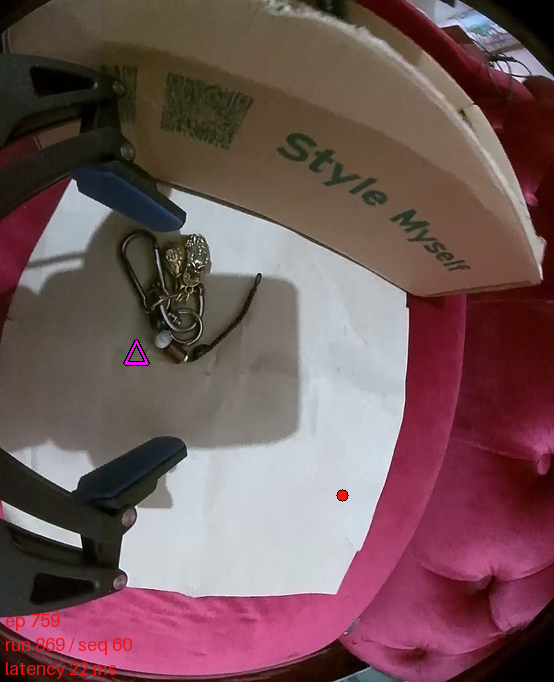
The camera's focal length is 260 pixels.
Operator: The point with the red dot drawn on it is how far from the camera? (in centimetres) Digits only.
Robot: 14.5
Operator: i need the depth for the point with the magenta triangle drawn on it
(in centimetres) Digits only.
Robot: 11.6
